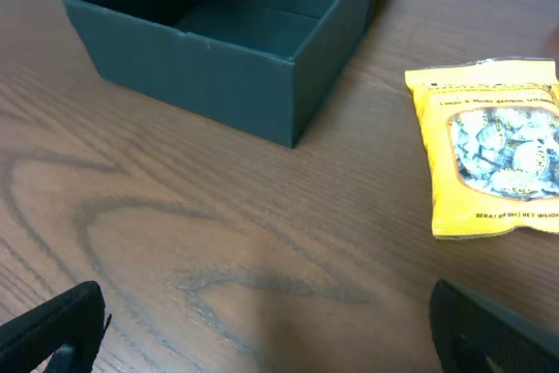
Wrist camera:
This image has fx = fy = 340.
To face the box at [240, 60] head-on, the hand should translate 1.4 cm left and 5.5 cm up.
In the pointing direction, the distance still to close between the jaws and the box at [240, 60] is 15.1 cm.
